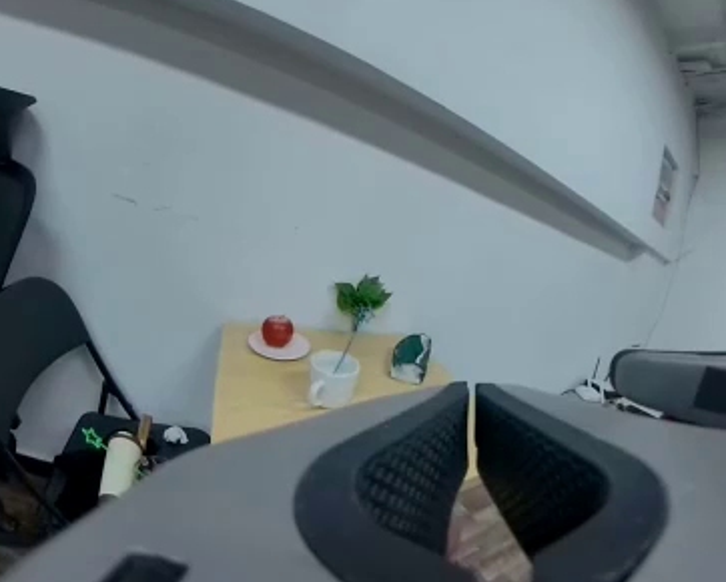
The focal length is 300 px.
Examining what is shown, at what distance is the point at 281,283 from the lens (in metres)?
0.94

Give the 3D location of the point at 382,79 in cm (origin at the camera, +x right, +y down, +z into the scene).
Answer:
(1.7, -56.4, 70.9)

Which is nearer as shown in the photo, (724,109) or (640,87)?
(640,87)

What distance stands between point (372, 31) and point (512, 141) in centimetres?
57.4

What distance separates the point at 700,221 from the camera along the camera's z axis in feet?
4.95

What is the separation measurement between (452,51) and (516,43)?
30.6 centimetres

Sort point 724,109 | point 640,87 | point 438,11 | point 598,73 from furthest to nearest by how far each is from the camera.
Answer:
point 724,109, point 640,87, point 598,73, point 438,11

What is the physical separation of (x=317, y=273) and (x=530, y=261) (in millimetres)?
966

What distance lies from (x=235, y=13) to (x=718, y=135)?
3.76 m

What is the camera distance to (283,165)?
832 millimetres

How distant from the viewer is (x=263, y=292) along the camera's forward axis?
926 millimetres

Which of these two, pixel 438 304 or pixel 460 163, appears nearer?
pixel 460 163

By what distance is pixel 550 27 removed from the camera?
742mm

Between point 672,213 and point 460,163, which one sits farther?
point 672,213

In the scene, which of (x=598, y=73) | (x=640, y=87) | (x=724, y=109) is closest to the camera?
(x=598, y=73)

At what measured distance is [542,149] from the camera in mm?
901

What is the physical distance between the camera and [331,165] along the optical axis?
872 millimetres

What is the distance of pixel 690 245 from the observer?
1.59m

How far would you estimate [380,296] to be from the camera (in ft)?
3.31

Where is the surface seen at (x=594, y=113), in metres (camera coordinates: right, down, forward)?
(1.013, -0.810, 0.942)

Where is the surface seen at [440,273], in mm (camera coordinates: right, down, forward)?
(283, -60, 1110)

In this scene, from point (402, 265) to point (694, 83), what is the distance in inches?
125.63

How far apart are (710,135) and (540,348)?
9.456ft
